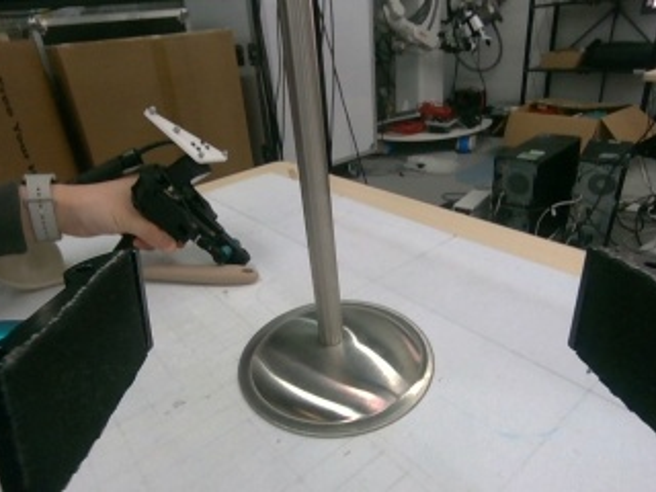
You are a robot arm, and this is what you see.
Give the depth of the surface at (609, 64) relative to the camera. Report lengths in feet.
About 8.9 feet.
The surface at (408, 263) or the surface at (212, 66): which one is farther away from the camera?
The surface at (212, 66).
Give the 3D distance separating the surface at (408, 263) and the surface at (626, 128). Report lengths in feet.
About 7.7 feet.
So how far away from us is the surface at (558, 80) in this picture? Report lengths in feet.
About 10.2 feet.
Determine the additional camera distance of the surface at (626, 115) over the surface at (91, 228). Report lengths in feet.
About 6.0 feet.
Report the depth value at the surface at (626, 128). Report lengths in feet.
About 7.4 feet.
